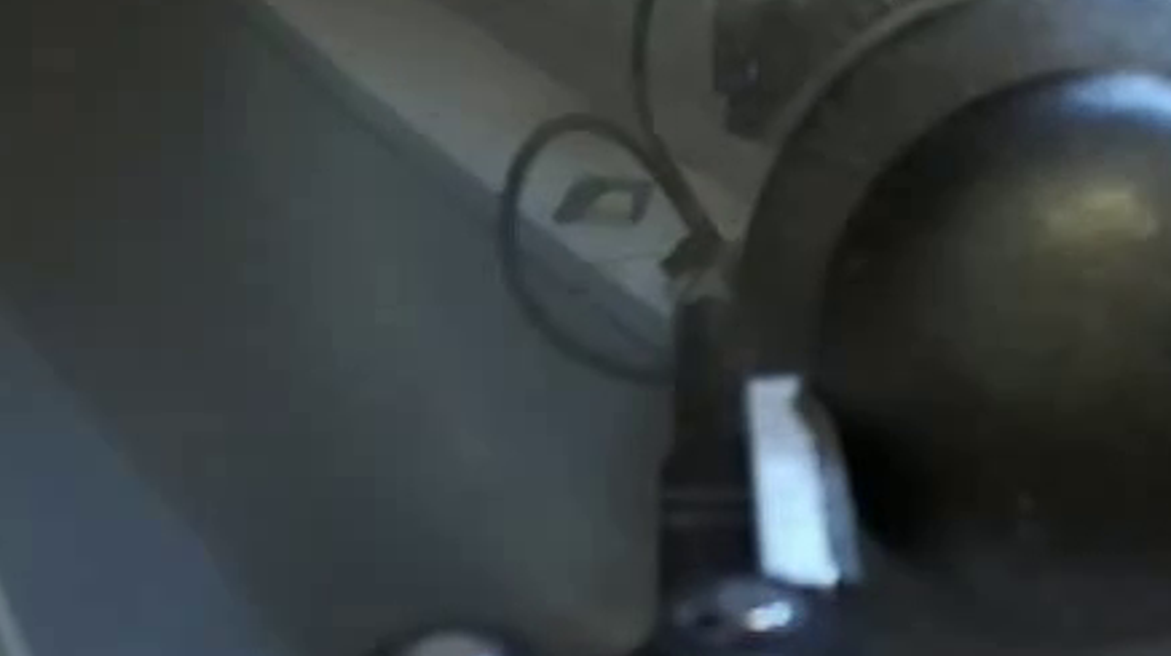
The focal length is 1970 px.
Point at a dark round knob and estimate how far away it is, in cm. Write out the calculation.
Location: (1116, 306)
Opposite edges: (1118, 73), (1118, 638)
Apparent size = 638 − 73 = 565 px
Real size ≈ 4.5 cm
Depth = focal length × real size ÷ apparent size = 1970 × 4.5 ÷ 565 = 15.7 cm
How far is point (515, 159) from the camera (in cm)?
21.1
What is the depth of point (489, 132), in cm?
21.1
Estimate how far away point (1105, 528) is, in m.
0.155
